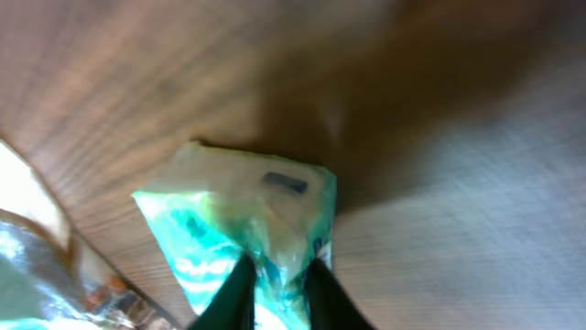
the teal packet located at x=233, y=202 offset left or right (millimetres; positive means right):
-15
